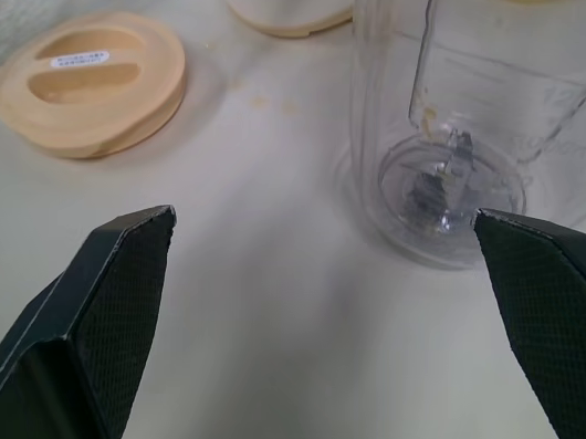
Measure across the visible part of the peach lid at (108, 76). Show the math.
True size ≈ 12.2 cm
Endpoints: (20, 134), (174, 34)
Size in pixels = √((174 - 20)² + (134 - 34)²) = 184 px
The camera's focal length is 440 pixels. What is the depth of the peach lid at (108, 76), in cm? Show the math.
Distance = focal length × true size / size in pixels = 440 × 12.2 / 184 = 29.2 cm
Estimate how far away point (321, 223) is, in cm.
22.3
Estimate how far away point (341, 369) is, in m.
0.18
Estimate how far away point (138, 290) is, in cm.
7.7
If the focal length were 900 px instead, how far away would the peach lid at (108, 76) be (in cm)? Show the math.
Distance = focal length × true size / size in pixels = 900 × 12.2 / 184 = 59.7 cm
